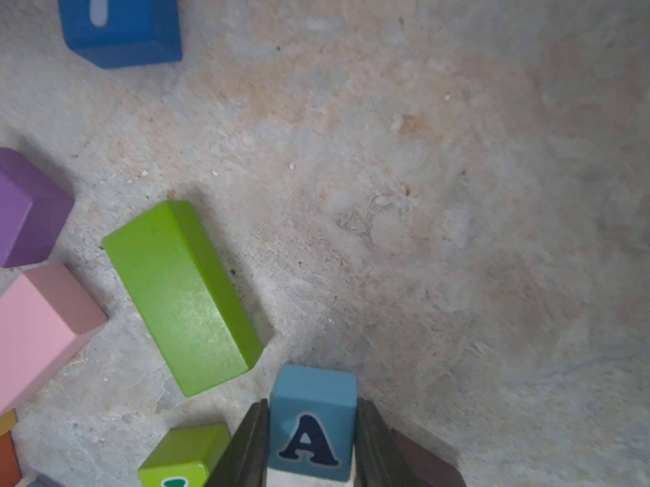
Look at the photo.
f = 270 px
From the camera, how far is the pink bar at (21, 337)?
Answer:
4.0 inches
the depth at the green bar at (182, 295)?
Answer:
3.6 inches
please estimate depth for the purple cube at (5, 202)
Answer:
3.7 inches
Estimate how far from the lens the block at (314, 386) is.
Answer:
3.5 inches
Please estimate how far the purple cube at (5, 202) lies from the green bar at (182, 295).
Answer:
2.8 inches
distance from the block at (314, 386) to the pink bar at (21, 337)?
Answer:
4.6 inches
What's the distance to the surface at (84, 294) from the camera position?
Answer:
4.3 inches
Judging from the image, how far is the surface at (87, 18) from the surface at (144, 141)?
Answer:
1.4 inches
